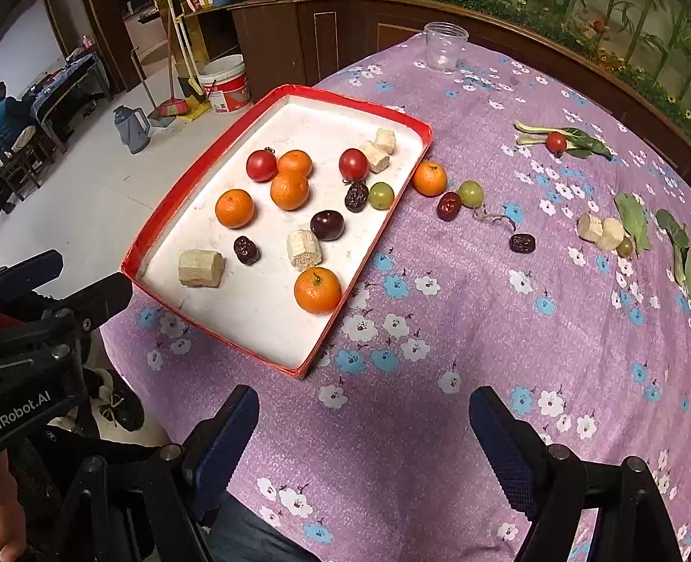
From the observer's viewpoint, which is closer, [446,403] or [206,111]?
[446,403]

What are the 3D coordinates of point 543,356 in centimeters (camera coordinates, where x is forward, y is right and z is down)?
(21.8, 17.0, 6.2)

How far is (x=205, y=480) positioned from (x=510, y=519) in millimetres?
233

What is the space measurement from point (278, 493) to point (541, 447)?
18.9 cm

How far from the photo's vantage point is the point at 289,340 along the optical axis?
231 millimetres

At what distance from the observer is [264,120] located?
341mm

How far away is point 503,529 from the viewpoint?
155mm

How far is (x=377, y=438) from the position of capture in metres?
0.197

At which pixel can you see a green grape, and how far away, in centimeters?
(471,193), 27.4 centimeters

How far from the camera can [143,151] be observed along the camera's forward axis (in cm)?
160.9

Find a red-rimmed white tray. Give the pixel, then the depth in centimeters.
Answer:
(215, 147), 29.3 centimeters

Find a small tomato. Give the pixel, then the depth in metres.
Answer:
[557,142], 0.321 metres

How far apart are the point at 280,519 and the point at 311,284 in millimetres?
183

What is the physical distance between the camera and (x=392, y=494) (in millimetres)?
176

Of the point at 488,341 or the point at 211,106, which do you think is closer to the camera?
the point at 488,341

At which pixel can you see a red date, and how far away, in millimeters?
(448, 206), 270 millimeters

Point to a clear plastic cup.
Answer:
(446, 46)

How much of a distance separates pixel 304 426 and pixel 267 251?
150mm

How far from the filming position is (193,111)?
1.697 m

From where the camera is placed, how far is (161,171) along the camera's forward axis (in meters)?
1.479

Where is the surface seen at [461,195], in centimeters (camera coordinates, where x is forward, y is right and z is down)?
(28.1, 11.3, -8.7)

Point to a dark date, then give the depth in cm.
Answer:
(521,243), 25.4 cm

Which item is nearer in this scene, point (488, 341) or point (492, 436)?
point (492, 436)
